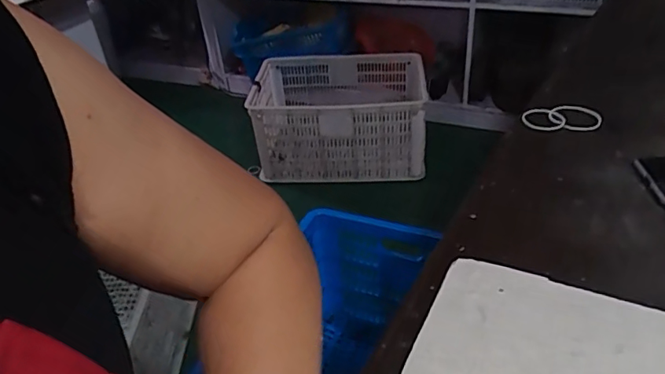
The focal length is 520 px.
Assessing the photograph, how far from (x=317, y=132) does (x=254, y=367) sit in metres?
1.397

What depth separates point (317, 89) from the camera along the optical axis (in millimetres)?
1915

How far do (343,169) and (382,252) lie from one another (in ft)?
1.940

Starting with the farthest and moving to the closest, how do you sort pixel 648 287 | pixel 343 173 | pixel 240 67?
pixel 240 67 > pixel 343 173 > pixel 648 287

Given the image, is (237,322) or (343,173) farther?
(343,173)

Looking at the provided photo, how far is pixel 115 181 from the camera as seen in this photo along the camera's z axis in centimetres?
23.9

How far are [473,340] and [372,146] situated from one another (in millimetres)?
1348

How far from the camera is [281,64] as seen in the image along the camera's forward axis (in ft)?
6.006

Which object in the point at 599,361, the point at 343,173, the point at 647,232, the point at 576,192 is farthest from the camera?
the point at 343,173

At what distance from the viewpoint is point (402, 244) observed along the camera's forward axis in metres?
1.123

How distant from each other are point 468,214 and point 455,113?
145.5 cm

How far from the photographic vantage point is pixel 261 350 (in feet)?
0.940

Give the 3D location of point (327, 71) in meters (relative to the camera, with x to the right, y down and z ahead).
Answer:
(-0.018, -0.410, 1.853)

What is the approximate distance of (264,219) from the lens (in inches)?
12.90

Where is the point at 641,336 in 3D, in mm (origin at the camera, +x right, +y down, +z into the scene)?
(212, 103, 357)

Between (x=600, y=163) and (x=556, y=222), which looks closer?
(x=556, y=222)

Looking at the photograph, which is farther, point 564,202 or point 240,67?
point 240,67

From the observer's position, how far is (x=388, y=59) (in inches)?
72.04

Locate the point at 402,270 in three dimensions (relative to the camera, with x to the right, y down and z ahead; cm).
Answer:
(15.6, 18.5, 115.3)

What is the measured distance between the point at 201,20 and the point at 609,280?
1987 mm

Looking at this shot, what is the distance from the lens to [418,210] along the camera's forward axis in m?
1.671

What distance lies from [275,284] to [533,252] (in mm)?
234

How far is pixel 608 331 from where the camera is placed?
0.361 metres
